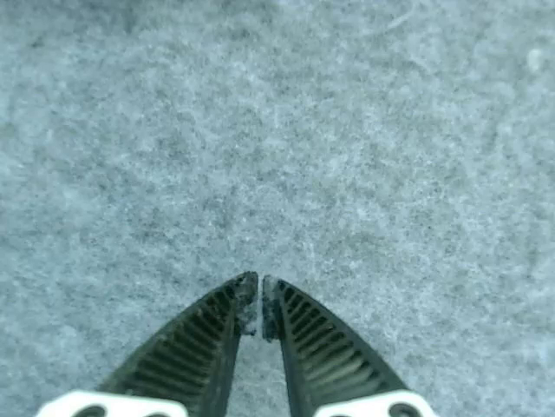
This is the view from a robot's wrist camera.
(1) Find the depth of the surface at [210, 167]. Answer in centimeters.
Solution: About 14.0 centimeters.
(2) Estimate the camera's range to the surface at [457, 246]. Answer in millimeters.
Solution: About 139 millimeters.
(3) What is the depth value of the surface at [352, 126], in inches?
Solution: About 5.6 inches.
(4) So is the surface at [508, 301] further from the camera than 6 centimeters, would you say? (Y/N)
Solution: Y.
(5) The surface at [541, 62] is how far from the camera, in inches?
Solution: About 5.9 inches.
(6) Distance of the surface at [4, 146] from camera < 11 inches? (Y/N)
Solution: Y.
